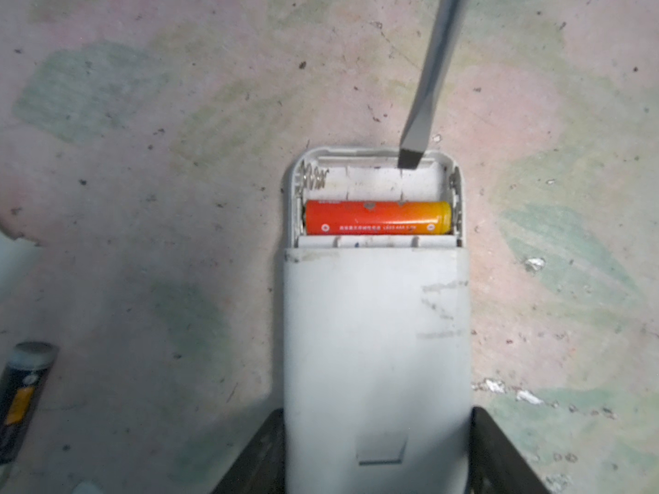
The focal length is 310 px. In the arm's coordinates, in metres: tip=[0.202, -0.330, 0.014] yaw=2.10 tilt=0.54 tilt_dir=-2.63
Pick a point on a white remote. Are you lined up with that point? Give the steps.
White remote: pixel (376, 323)
Spot straight below the gripper: (372, 422)
Offset right in the picture ≈ 0.001 m
Offset up in the picture ≈ 0.030 m
Picture right, in the arm's axes = (cos(yaw), sin(yaw)) = (cos(2.10), sin(2.10)) = (-0.505, 0.863)
Picture up, in the arm's axes = (-sin(yaw), cos(yaw)) = (-0.863, -0.505)
Move = offset right × picture right + offset up × picture up = 0.001 × (-0.505, 0.863) + 0.030 × (-0.863, -0.505) = (-0.026, -0.014) m
Goal = tip + move = (0.202, -0.330) + (-0.026, -0.014) = (0.176, -0.344) m
Length of the move = √((-0.026)² + (-0.014)²) = 0.030 m
Lined up (within 0.02 m)? 0.030 ≥ 0.02, so no
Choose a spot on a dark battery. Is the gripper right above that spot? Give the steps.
Dark battery: pixel (11, 400)
Spot straight below the gripper: (372, 422)
Offset right in the picture ≈ -0.110 m
Offset up in the picture ≈ 0.006 m
Picture right, in the arm's axes = (cos(yaw), sin(yaw)) = (cos(2.10), sin(2.10)) = (-0.505, 0.863)
Picture up, in the arm's axes = (-sin(yaw), cos(yaw)) = (-0.863, -0.505)
Move = offset right × picture right + offset up × picture up = -0.110 × (-0.505, 0.863) + 0.006 × (-0.863, -0.505) = (0.050, -0.098) m
Goal = tip + move = (0.202, -0.330) + (0.050, -0.098) = (0.252, -0.428) m
Length of the move = √(0.050² + (-0.098)²) = 0.110 m
Lined up (within 0.02 m)? 0.110 ≥ 0.02, so no
